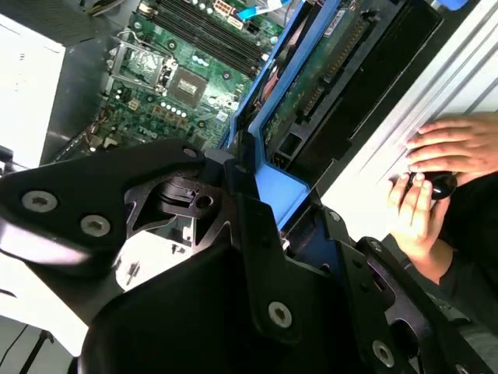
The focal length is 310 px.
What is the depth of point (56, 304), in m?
0.063
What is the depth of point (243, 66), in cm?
38.5
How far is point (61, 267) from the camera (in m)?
0.064
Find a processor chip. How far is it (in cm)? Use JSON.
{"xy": [187, 87], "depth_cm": 39.9}
